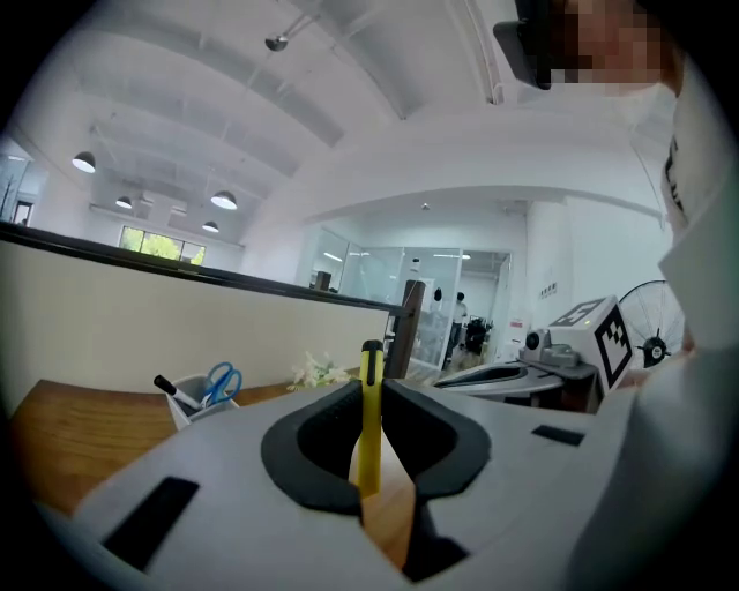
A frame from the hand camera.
How far does the camera sit from pixel [458, 322]? -> Maybe 3.45 meters.
Which of pixel [396, 290] and pixel [274, 376] is at the greater distance from the camera? -> Pixel [396, 290] lies farther out.
Camera distance of pixel [467, 321]? -> Maybe 3.88 meters.
Determine whether pixel [398, 319] is positioned farther from the camera than pixel [426, 224]. (Y/N) -> N
How far is pixel [458, 322] from pixel [398, 319]? -> It comes to 2.71 meters.
Estimate the camera's range to pixel [261, 170]. -> It's roughly 3.07 meters from the lens.
